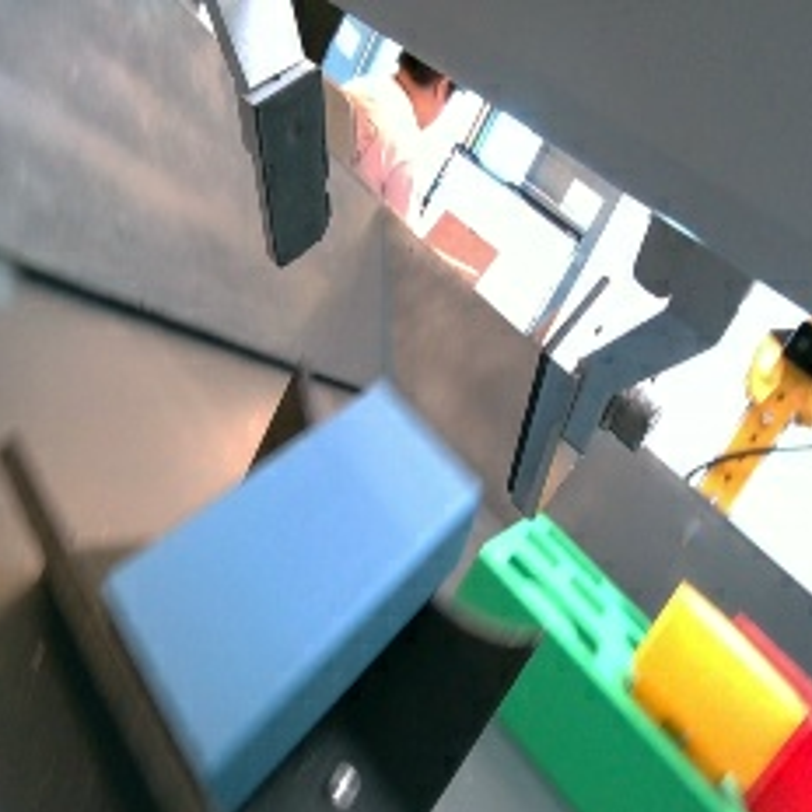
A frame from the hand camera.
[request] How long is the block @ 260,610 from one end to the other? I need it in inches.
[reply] 4.0 in
